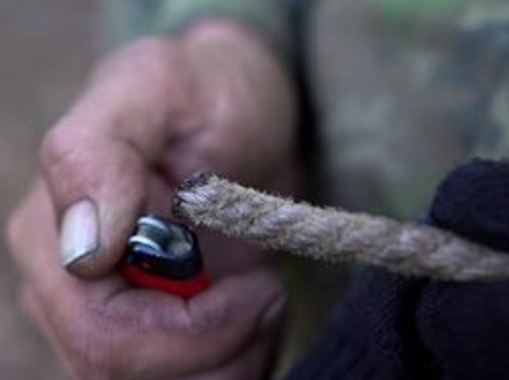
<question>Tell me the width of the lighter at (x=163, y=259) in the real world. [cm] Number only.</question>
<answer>2.2</answer>
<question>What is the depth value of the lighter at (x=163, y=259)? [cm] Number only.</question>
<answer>32.2</answer>
